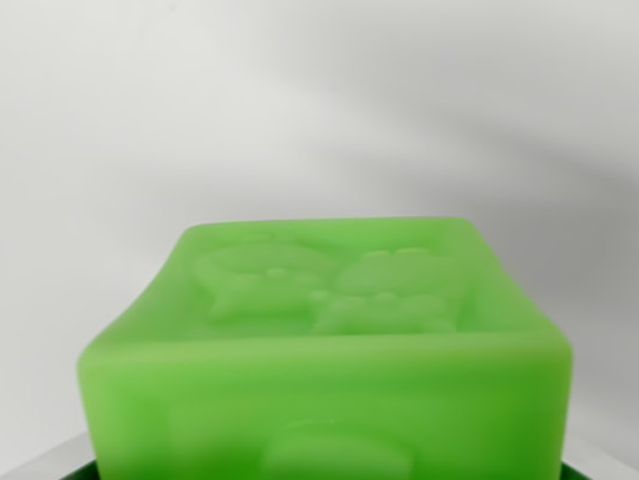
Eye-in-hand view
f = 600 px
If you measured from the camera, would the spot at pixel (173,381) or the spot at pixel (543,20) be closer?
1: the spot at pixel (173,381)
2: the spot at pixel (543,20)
1
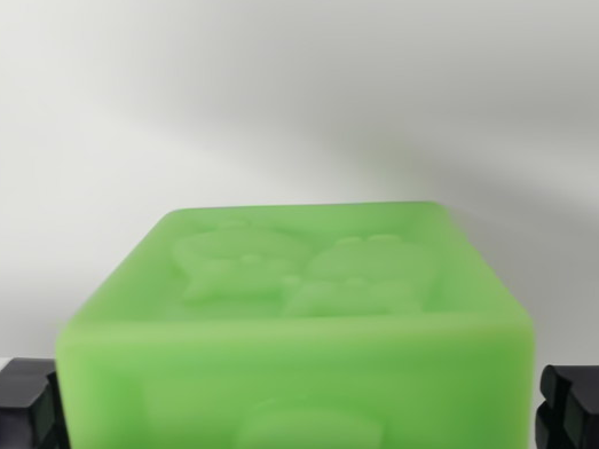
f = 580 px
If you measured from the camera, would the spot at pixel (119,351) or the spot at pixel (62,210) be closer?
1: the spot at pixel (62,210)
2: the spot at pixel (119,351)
2
